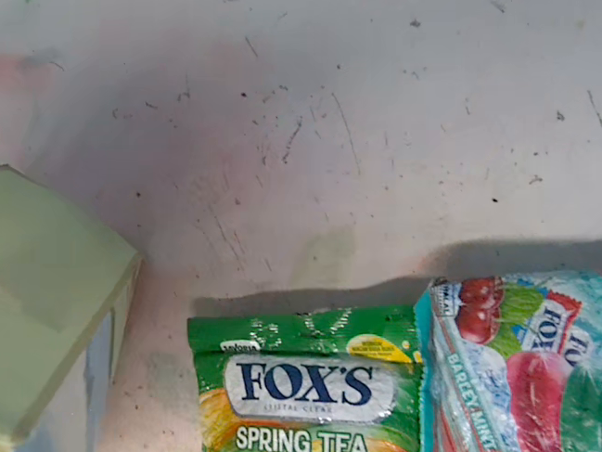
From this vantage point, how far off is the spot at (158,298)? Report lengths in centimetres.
40.0 cm
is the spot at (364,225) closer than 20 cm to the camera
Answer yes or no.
no
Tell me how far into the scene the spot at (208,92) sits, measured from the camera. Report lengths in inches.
16.4 in
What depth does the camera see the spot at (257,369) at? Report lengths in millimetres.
346 mm
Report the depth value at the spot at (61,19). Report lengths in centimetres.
46.9 cm
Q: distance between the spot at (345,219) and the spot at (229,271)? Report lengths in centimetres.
7.6 cm
